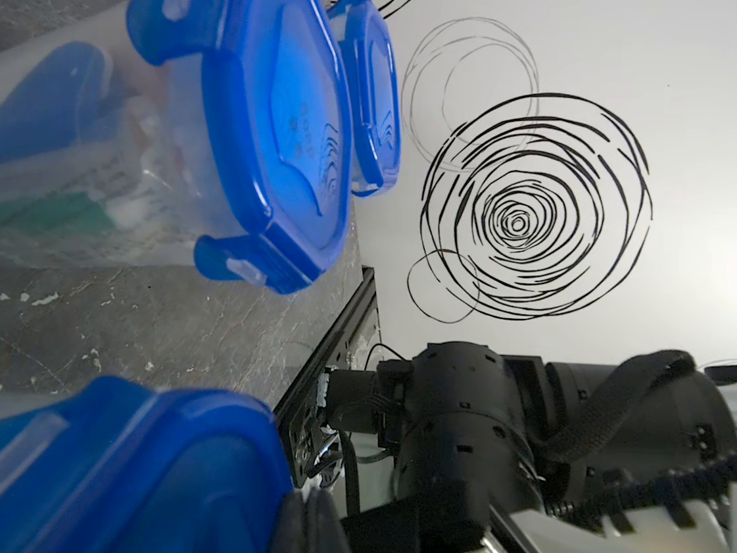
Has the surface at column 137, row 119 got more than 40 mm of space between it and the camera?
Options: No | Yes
Yes
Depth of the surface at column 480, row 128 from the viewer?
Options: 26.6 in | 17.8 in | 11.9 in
26.6 in
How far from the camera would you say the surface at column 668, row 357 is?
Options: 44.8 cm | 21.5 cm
21.5 cm
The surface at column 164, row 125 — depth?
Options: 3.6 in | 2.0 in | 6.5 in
3.6 in
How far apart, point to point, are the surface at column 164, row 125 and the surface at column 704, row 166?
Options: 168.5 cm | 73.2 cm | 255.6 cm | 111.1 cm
73.2 cm
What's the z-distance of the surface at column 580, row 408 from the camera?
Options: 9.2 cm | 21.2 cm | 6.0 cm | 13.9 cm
21.2 cm
